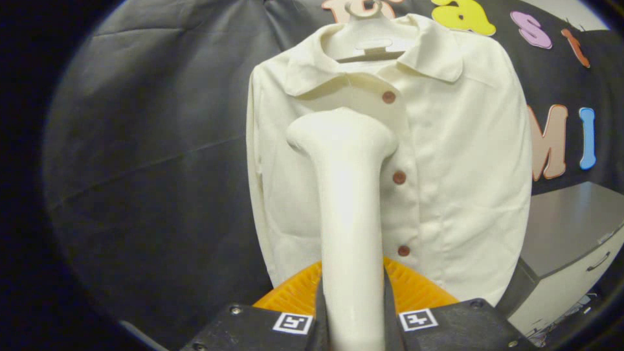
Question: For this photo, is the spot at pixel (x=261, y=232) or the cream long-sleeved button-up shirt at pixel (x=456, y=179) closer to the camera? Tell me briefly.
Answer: The cream long-sleeved button-up shirt at pixel (x=456, y=179), it seems.

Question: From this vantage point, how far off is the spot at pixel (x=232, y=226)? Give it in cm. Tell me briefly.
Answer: Estimated at 44.8cm.

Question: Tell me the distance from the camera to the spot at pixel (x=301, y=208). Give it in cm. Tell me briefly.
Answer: Maybe 26.7cm.

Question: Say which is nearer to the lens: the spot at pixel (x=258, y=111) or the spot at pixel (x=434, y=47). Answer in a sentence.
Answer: The spot at pixel (x=434, y=47) is closest.

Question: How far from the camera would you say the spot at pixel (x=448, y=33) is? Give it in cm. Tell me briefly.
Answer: Approximately 17.5cm.

